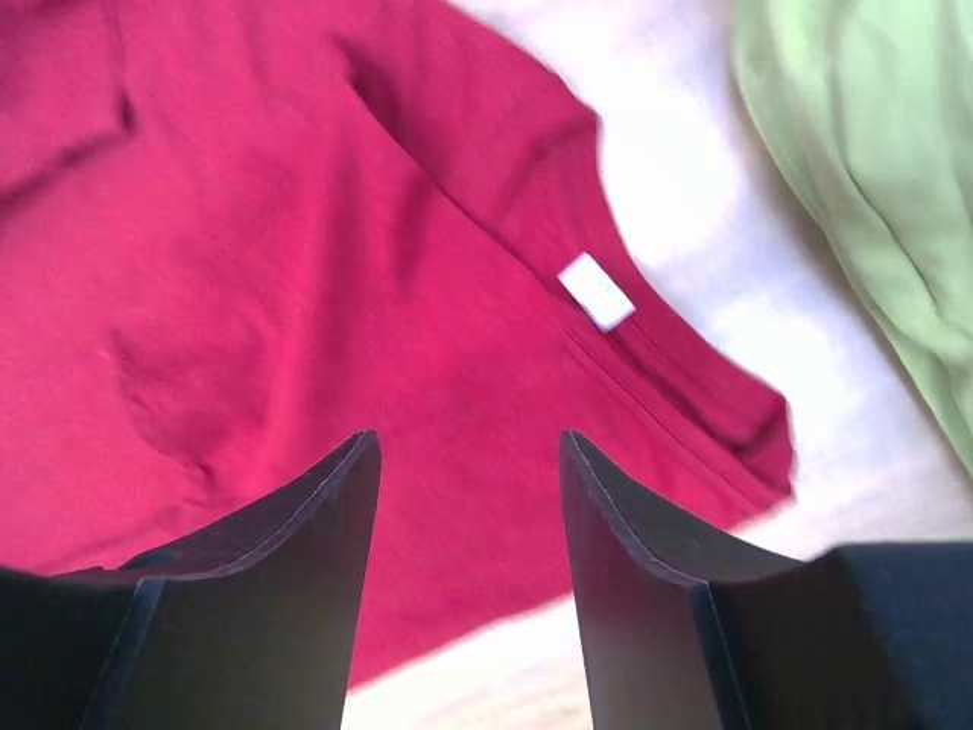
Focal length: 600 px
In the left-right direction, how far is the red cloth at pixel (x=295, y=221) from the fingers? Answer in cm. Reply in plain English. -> For the red cloth at pixel (x=295, y=221): 8.2 cm to the left.
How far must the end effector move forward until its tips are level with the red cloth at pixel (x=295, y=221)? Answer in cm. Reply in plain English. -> Roughly 14.5 cm.
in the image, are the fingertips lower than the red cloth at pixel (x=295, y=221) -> Yes.
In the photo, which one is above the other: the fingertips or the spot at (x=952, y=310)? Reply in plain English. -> The spot at (x=952, y=310) appears above the fingertips in the photo.
